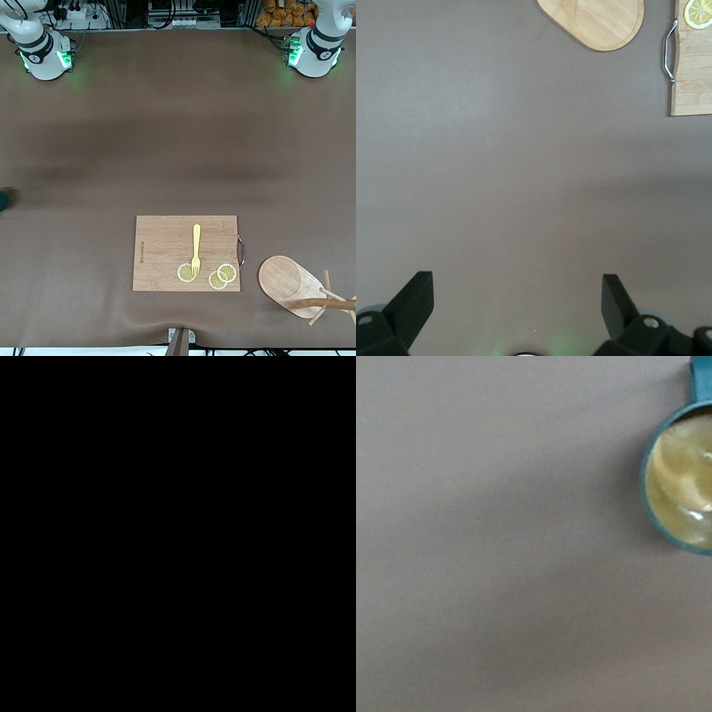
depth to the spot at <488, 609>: 19.0 inches
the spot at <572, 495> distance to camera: 17.7 inches
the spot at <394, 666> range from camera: 20.0 inches
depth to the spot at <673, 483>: 17.0 inches
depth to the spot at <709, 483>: 16.8 inches
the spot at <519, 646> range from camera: 19.0 inches
